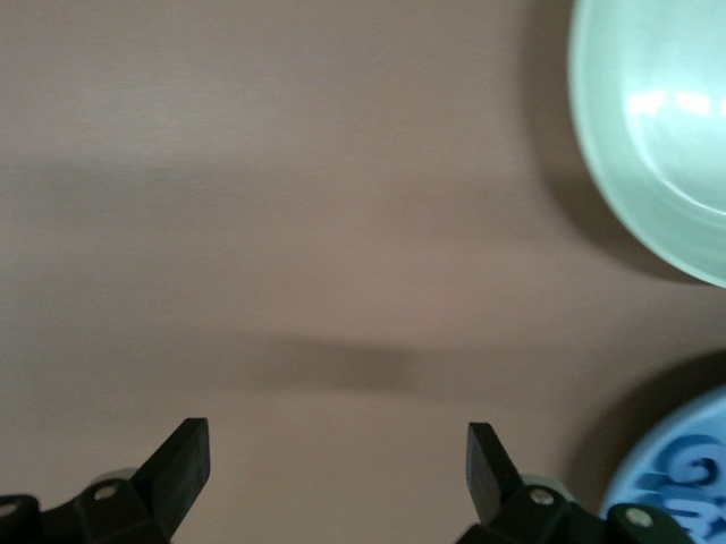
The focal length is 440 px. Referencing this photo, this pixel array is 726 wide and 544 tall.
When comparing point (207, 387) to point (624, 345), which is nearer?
point (624, 345)

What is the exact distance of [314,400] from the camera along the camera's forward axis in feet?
0.772

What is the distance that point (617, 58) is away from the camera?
17.7cm

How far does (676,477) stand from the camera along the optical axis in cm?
21.8

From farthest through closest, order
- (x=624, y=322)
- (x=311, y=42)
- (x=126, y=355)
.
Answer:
(x=126, y=355), (x=624, y=322), (x=311, y=42)

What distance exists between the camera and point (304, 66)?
0.635 feet

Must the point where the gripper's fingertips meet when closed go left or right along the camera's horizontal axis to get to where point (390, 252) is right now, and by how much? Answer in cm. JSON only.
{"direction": "right", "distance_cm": 2.2}

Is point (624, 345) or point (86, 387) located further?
point (86, 387)

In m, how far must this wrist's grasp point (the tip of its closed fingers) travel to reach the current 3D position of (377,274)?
0.083

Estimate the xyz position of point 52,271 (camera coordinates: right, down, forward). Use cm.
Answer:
(-16.4, -0.3, 22.8)

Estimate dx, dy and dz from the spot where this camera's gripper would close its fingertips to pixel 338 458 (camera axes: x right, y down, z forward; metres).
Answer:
(-0.005, 0.039, 0.079)

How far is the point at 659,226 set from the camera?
18.4 centimetres

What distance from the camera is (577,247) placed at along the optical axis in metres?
0.205

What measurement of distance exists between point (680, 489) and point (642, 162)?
0.163 m

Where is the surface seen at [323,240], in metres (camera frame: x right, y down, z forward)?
(-0.021, -0.017, 0.213)

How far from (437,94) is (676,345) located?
167 millimetres

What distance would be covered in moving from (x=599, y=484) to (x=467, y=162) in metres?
0.186

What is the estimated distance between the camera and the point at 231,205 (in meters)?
0.212

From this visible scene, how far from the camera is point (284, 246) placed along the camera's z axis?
0.706ft

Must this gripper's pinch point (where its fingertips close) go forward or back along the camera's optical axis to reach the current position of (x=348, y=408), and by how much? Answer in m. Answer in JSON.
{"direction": "forward", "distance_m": 0.071}

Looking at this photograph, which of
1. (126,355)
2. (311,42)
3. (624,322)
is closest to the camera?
(311,42)

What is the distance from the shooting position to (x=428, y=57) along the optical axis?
18.9 centimetres

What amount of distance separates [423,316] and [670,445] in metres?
0.138

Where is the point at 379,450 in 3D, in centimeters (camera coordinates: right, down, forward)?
(0.7, 9.5, 24.0)

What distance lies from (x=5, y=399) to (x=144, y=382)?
0.284 feet

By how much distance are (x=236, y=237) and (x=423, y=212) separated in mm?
92

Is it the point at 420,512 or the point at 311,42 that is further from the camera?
the point at 420,512
